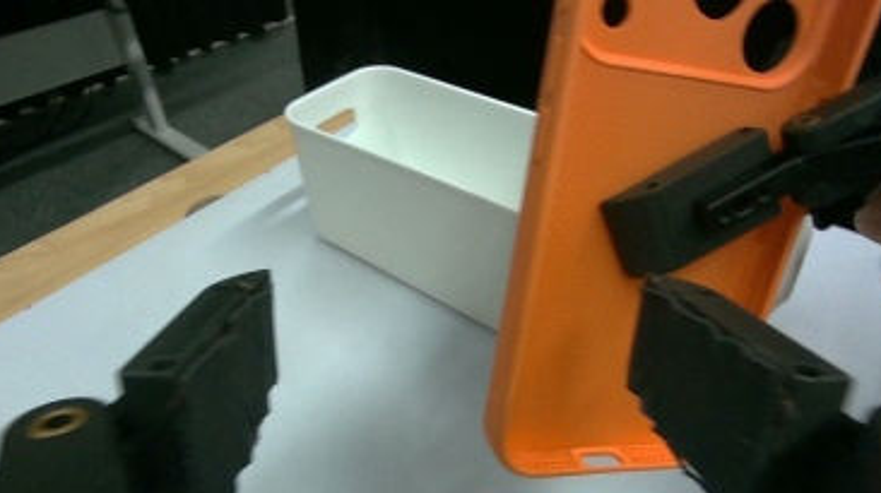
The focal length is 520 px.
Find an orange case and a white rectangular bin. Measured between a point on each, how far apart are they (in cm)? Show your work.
Orange case: at (653, 87), depth: about 12.0 cm
White rectangular bin: at (415, 176), depth: about 27.0 cm
Offset across the image: about 5.4 cm
Depth offset = 27.0 - 12.0 = 15.0 cm
Straight-line distance = sqrt(offset across the image^2 + depth offset^2) = sqrt(5.4^2 + 15.0^2) = 15.9 cm
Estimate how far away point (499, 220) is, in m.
0.252
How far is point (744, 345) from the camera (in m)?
0.073
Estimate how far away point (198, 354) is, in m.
0.070
